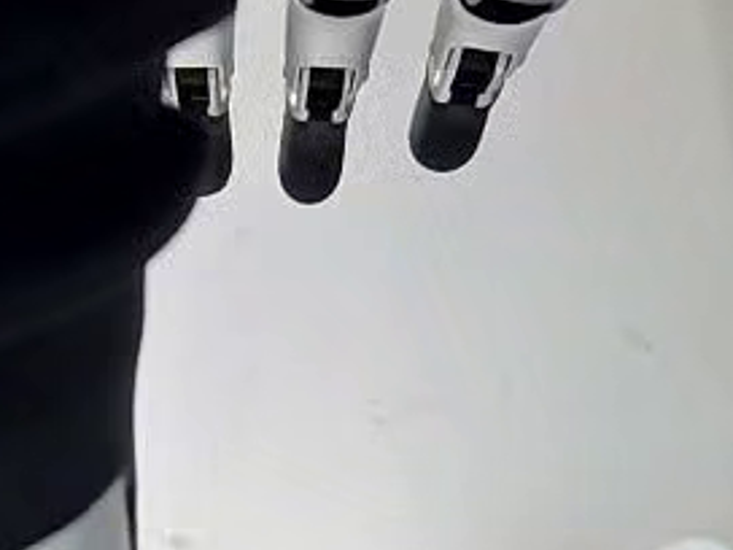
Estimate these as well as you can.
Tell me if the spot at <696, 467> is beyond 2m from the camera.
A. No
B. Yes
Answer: A. No
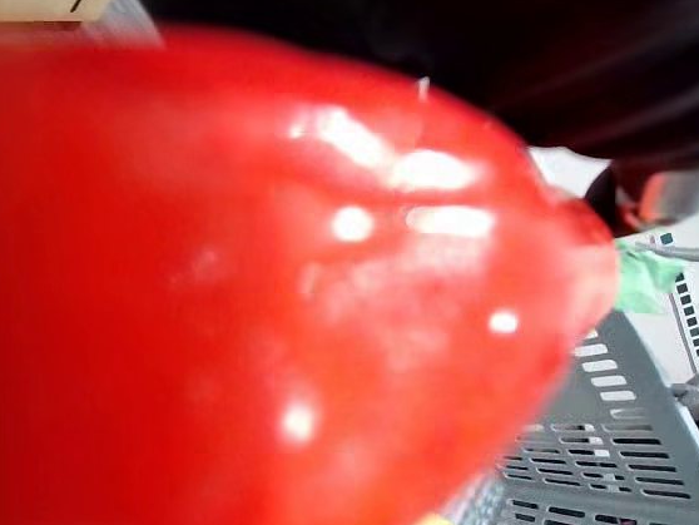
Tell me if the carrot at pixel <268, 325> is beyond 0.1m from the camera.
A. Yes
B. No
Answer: B. No
